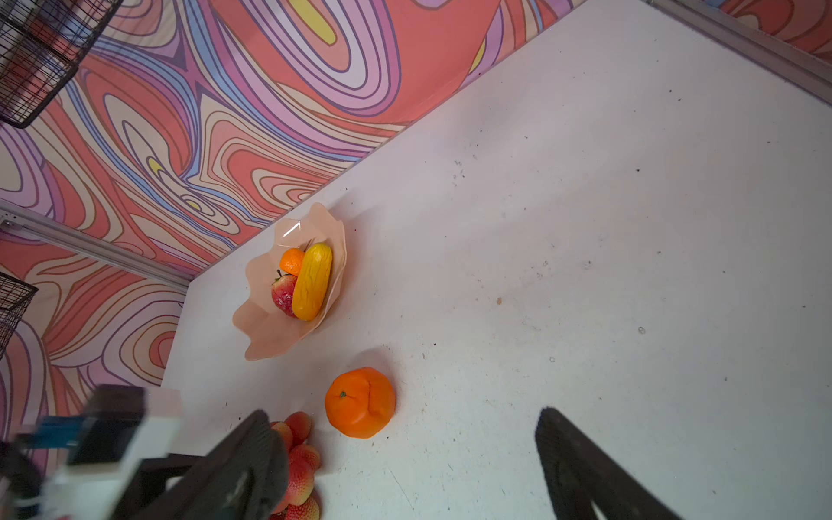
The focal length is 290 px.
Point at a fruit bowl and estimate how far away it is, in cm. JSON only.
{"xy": [273, 331], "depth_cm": 49.8}
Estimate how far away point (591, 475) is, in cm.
6.9
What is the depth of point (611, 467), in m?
0.068
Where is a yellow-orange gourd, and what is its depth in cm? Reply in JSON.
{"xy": [313, 278], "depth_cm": 47.3}
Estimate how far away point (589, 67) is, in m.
0.405
